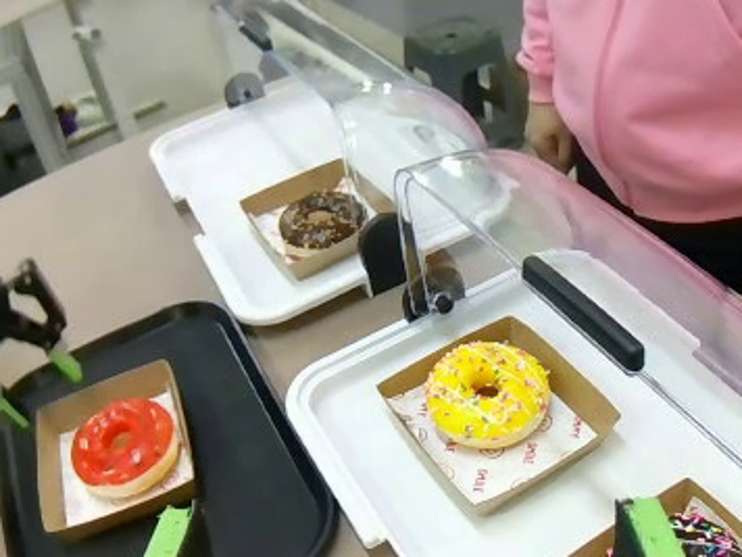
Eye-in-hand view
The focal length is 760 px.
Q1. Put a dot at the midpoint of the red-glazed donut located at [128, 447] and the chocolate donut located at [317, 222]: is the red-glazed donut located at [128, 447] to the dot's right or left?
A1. left

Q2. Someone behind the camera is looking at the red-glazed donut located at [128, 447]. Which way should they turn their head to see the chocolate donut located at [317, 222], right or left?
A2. right

